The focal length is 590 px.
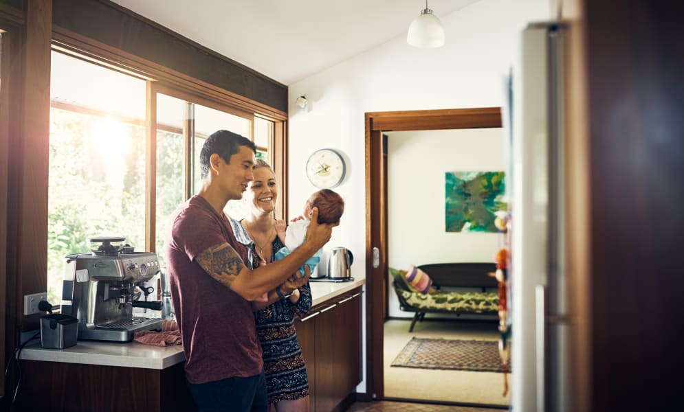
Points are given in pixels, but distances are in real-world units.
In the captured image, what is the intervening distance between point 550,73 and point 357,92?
11.5 ft

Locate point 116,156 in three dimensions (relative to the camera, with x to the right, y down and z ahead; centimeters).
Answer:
(-144, -31, 375)

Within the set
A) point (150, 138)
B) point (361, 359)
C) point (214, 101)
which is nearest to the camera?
point (150, 138)

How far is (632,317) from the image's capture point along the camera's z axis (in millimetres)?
849

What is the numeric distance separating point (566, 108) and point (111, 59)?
2245 mm

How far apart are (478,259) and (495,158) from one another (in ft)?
4.34

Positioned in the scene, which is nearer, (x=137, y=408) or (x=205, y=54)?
(x=137, y=408)

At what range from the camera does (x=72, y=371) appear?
2.00 m

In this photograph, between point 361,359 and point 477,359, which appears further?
point 477,359

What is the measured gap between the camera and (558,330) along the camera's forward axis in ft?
3.30

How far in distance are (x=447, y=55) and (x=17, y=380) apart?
337 cm

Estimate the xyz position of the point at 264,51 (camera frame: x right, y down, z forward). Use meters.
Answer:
(-0.50, -0.99, 3.78)

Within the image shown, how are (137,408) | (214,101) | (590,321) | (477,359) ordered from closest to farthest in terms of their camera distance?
(590,321) → (137,408) → (214,101) → (477,359)

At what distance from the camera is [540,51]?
102 centimetres

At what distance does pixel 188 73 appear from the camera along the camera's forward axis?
326cm

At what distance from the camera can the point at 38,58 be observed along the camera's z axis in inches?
86.7

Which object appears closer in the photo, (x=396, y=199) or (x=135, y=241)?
(x=135, y=241)

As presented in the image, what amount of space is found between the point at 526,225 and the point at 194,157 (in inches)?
107

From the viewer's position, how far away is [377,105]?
4.41m

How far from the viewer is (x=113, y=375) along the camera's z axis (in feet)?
6.37

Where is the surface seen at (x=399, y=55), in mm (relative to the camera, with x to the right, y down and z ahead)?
(429, -1115, 4367)

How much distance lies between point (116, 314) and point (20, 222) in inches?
18.9

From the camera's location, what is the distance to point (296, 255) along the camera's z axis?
1.83 m
